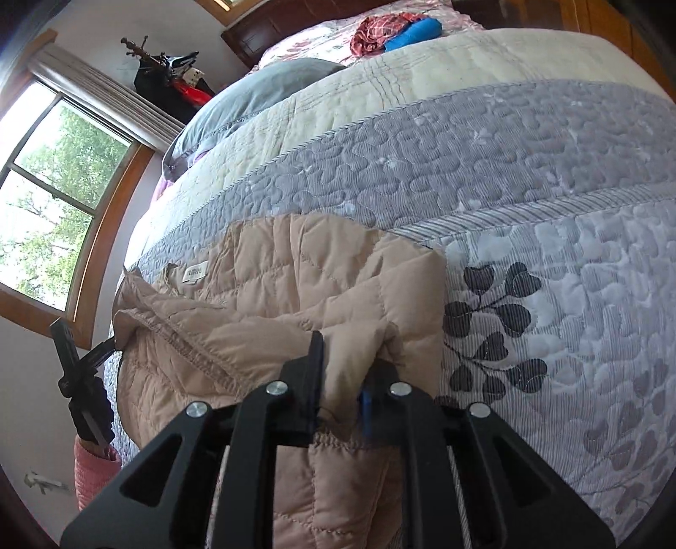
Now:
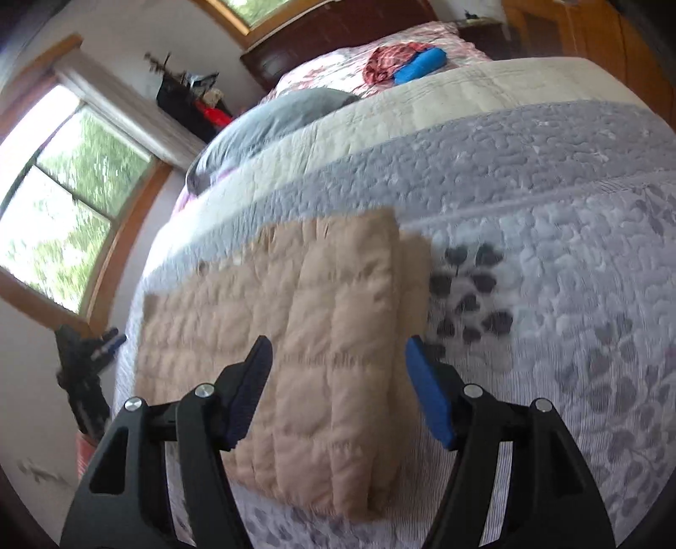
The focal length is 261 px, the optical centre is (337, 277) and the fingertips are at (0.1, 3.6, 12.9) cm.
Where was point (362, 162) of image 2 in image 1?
[349, 139]
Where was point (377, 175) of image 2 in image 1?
[369, 156]
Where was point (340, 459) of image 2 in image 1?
[328, 542]
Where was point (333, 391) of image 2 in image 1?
[316, 474]
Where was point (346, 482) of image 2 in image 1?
out of view
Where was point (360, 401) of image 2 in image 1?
[348, 490]
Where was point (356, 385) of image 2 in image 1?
[344, 473]
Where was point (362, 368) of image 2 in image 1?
[351, 453]
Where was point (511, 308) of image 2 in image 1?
[546, 355]
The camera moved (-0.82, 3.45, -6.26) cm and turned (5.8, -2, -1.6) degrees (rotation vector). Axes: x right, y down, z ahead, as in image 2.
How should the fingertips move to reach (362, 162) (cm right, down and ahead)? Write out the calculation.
Match in image 1: (349, 139)
Lens distortion: too large to triangulate
Depth ≈ 31.4 cm
Right of the camera ≈ 3.3 cm
Down from the camera ≈ -15.0 cm
Offset = (right, down, depth) - fingertips = (3.3, -15.0, 31.4) - (0.1, 3.6, 12.9) = (3.2, -18.6, 18.5) cm
If I closed now, would that point be between the fingertips? no
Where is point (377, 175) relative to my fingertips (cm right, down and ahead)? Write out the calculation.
Match in image 1: (369, 156)
Lens distortion: small
Corrected for the turn = (369, 156) rotated by (-5.8, 2, 1.6) degrees = (380, 187)
Disparity in y = 187 - 175 = 12 px
Pixels from centre = 187 - 277 = -90 px
Depth = (focal length * move down - pixels from centre * move ahead) / disparity = (261 * 3.45 - (-90) * (-6.26)) / 12 = (900.45 - 563.4) / 12 = 337.05 / 12 = 28.1 cm
Right of the camera ≈ 4.6 cm
Down from the camera ≈ -11.8 cm
Offset = (right, down, depth) - fingertips = (4.6, -11.8, 28.1) - (0.1, 3.6, 12.9) = (4.5, -15.4, 15.2) cm
If I closed now, would that point be between the fingertips? no
